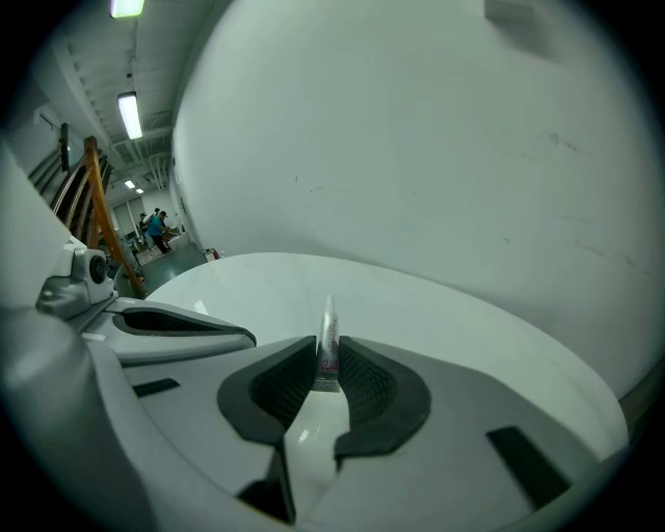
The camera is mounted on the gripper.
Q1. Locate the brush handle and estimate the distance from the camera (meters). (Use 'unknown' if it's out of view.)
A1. unknown

